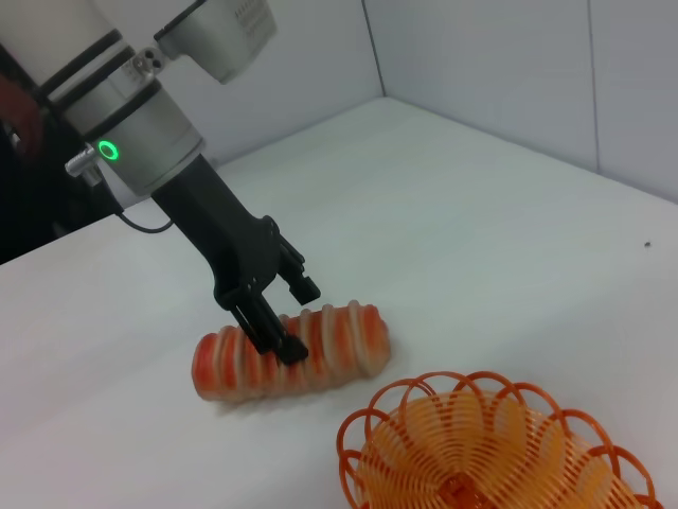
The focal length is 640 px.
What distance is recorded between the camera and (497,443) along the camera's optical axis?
38.6 cm

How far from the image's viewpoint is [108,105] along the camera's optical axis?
338mm

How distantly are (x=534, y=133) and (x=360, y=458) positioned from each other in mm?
424

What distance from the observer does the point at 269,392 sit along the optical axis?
0.48 meters

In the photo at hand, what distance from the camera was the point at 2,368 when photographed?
2.077ft

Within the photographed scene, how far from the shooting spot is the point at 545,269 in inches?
20.65

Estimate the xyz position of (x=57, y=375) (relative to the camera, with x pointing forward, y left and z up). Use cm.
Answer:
(59.7, 26.6, -11.0)

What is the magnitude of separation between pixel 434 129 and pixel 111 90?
1.764 ft

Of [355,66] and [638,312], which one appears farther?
[355,66]

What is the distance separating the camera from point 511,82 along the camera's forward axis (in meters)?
0.67

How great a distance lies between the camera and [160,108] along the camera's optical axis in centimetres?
35.4

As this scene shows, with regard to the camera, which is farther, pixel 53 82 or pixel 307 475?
pixel 307 475

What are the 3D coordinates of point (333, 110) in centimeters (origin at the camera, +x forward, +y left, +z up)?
(94.6, 1.9, 21.4)

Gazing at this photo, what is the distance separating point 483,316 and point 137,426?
0.29 m

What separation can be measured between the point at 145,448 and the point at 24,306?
0.33 meters

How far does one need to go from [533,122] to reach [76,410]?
51.6cm

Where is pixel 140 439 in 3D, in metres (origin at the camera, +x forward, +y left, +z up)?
(0.498, 0.159, -0.141)

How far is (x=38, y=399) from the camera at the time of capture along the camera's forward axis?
1.895 feet

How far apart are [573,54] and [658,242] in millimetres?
183

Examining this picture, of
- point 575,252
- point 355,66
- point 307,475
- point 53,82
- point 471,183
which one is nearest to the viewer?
point 53,82

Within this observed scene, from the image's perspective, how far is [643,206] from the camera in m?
0.56

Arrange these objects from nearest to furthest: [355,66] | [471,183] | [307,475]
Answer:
[307,475], [471,183], [355,66]

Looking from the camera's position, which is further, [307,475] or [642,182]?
[642,182]
